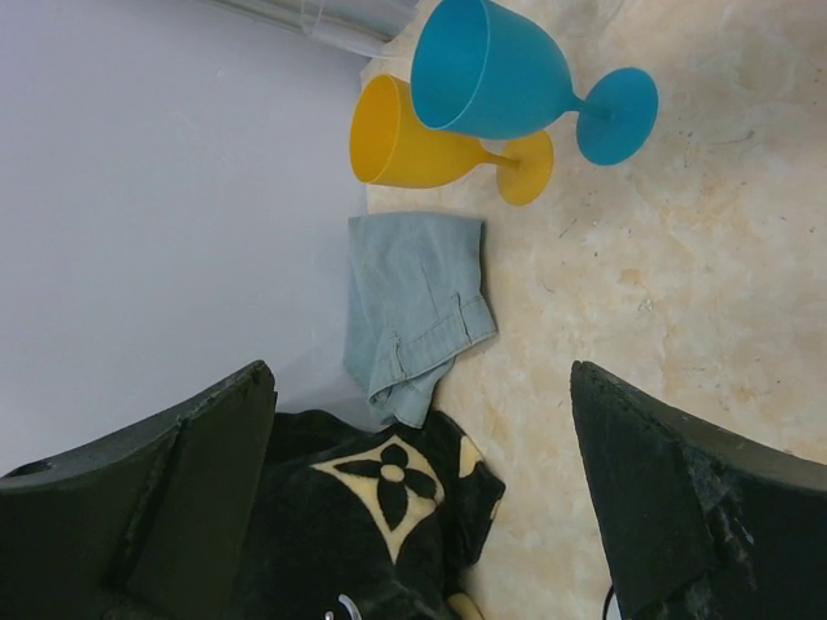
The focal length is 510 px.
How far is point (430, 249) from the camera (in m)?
0.574
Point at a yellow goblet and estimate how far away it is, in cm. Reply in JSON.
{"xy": [394, 151], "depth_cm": 36.8}
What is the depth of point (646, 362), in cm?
37.2
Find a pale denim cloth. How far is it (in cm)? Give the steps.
Location: (418, 309)
Edge pixels: (417, 427), (424, 212)
Apparent size = sqrt((424 - 417)^2 + (427 - 212)^2) = 215 px
True size: about 24.8 cm
Depth = focal length * true size / apparent size = 510 * 24.8 / 215 = 58.8 cm
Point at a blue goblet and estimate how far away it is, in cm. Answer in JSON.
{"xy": [489, 74], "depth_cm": 28.3}
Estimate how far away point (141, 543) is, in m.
0.080
